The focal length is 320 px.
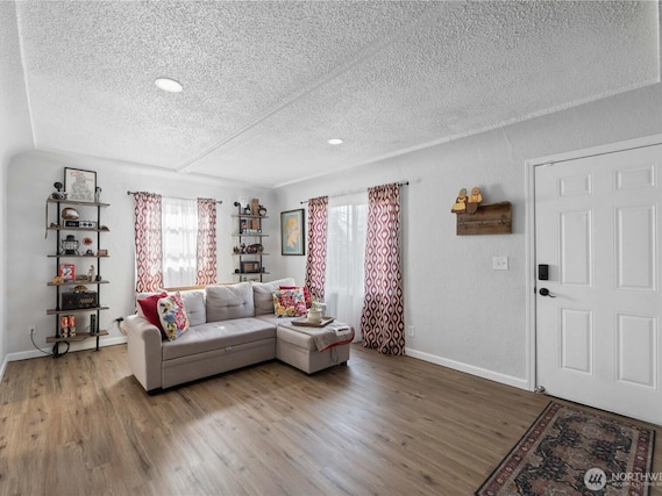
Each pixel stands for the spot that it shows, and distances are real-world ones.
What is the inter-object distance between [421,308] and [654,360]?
1958 millimetres

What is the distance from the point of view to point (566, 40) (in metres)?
1.86

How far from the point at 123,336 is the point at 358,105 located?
4427 millimetres

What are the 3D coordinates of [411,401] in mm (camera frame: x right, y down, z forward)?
(696, 1346, 2867)

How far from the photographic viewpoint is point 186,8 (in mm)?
1531

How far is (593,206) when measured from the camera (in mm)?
2786

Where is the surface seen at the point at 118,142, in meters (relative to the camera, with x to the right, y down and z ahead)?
(-2.28, -1.13, 3.37)

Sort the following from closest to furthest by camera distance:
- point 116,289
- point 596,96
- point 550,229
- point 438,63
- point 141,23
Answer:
point 141,23, point 438,63, point 596,96, point 550,229, point 116,289

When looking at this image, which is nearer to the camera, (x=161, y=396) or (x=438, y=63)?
(x=438, y=63)

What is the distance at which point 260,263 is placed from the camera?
235 inches

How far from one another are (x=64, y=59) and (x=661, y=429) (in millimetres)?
4740

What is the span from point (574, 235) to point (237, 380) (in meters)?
3.40

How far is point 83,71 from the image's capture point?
6.69ft

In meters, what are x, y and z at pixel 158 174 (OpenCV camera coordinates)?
(-2.56, -1.08, 4.71)

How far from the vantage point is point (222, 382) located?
126 inches

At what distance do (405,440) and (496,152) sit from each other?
2763mm

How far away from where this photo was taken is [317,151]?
3.86 m

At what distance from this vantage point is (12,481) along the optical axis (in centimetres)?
176

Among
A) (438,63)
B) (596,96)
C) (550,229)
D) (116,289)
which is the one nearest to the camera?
(438,63)

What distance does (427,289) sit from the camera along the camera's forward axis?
12.8 ft

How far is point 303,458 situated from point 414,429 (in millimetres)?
875

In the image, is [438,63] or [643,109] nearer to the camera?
[438,63]

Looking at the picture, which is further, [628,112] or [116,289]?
[116,289]
